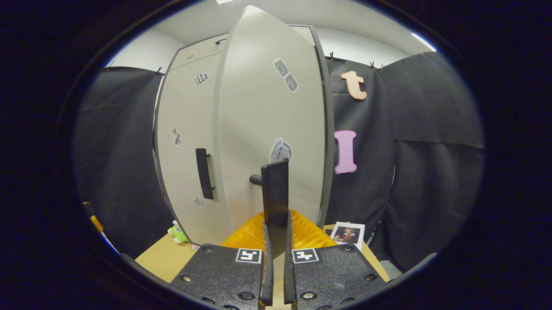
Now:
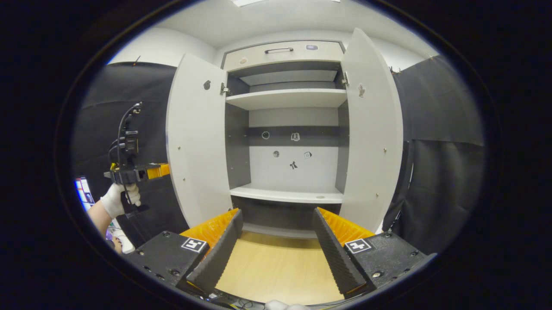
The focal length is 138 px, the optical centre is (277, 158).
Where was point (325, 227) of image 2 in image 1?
on the gripper
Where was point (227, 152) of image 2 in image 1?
hidden
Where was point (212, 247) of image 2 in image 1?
on the gripper
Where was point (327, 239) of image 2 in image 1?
on the gripper
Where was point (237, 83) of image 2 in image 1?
hidden
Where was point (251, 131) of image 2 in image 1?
hidden
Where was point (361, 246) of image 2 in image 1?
on the gripper
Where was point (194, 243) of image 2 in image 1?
on the gripper
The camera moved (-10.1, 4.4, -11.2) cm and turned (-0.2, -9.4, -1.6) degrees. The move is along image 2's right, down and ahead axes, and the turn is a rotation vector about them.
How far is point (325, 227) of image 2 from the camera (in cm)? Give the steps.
In image 1: it moves with the camera, so can't triangulate
Depth by eye ≈ 10.2 cm
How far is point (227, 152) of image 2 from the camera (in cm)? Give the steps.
In image 1: hidden, so can't triangulate
Depth by eye ≈ 57.4 cm
